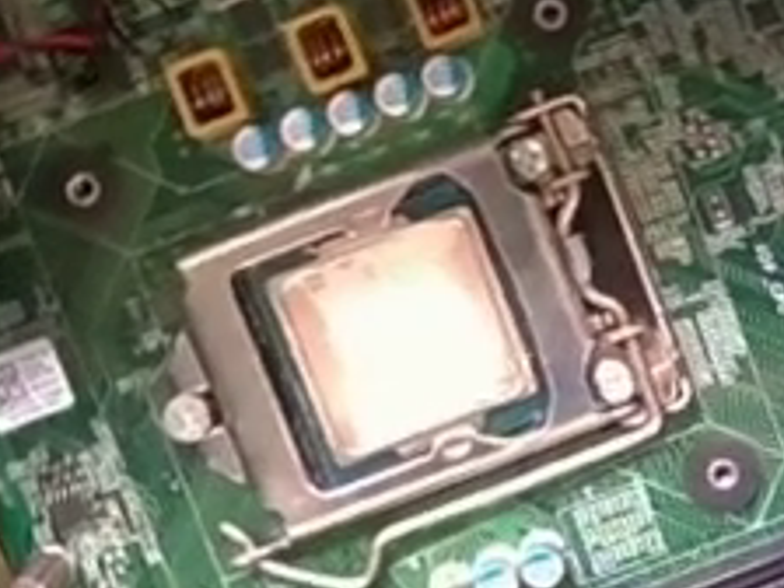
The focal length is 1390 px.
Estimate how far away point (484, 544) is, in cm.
21.4
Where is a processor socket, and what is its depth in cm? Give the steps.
Location: (432, 344)
Edges: (204, 453), (644, 263)
Size in the image = √((644 − 204)² + (453 − 263)²) = 479 px
Physical size ≈ 7.3 cm
Depth = focal length × physical size ÷ size in the image = 1390 × 7.3 ÷ 479 = 21.2 cm
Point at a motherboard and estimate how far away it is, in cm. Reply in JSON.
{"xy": [323, 222], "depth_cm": 20.6}
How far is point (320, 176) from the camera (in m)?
0.206
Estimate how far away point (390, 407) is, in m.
0.207
